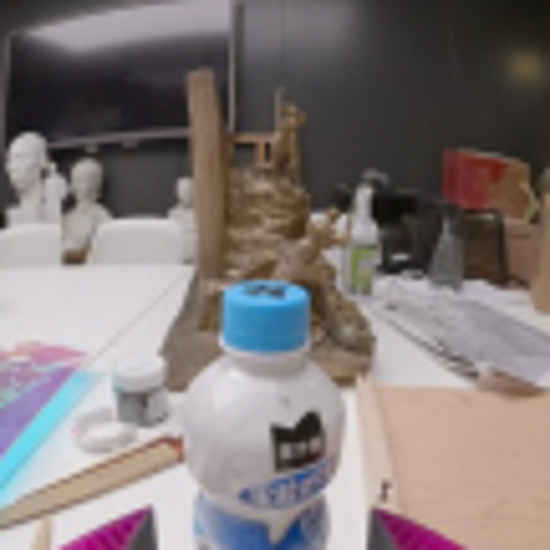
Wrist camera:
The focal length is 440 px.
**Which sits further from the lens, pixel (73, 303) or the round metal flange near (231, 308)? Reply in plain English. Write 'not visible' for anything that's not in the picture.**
not visible

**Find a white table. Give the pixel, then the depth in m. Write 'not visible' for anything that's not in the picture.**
(89, 471), 0.329 meters

